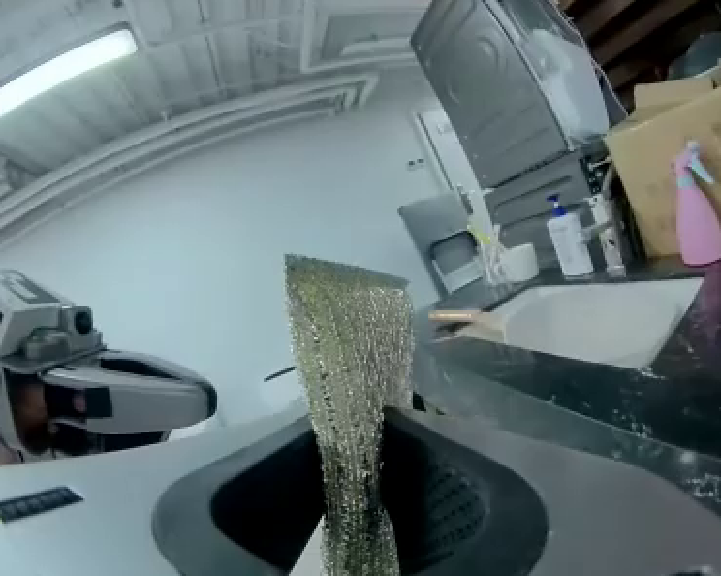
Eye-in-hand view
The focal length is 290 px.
How far into the scene is pixel column 276, row 278, counting from the camera? In feet, please. Digits only. 7.8
Along the viewing direction, how far away is pixel column 330, row 214? In feet, please. Digits only. 8.1
What's the distance to pixel column 252, row 179 from the camera position? In feet, please. Digits only. 7.6
If I drew a straight line from pixel column 163, row 270 to pixel column 330, row 214, how long would it be? In feet, please. Digits only. 4.9
